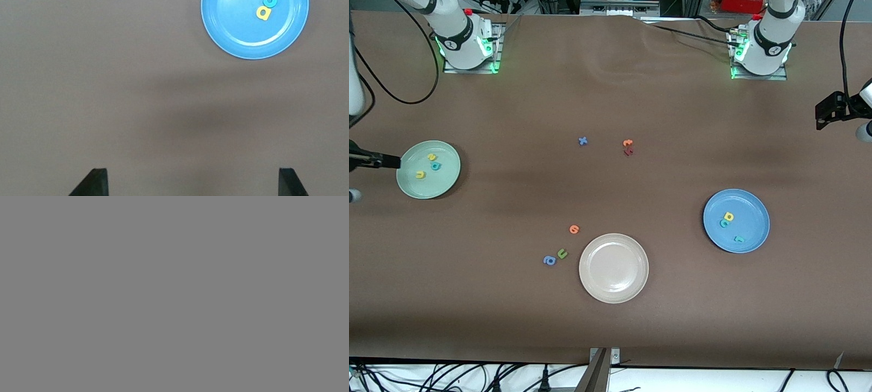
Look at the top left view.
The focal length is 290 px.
Ignoring sideways offset, the blue plate near column 233, row 25 is ahead of the fingertips along the gripper's pointing direction by 397 mm.
Centering the tool tip on the blue plate near column 233, row 25 calls for a sideways translation of 48 mm to the right.
